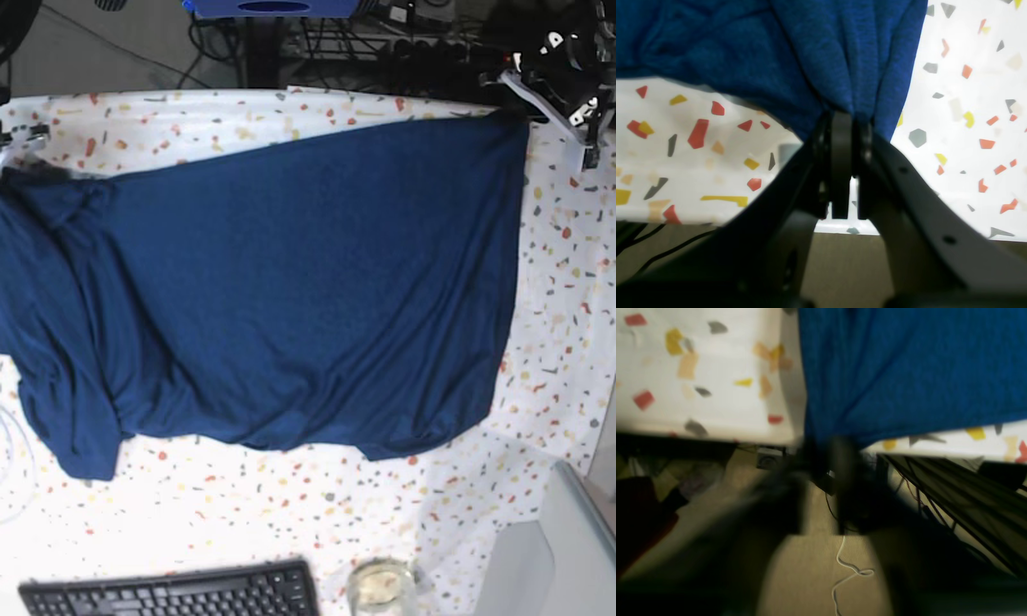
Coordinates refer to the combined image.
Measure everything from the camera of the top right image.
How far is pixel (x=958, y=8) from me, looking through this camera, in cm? 15.1 cm
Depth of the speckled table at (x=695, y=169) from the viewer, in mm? 175 mm
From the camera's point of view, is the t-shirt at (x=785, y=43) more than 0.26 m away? no
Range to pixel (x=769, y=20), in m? 0.137 m
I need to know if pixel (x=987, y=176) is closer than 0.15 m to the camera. no
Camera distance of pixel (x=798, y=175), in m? 0.081 m
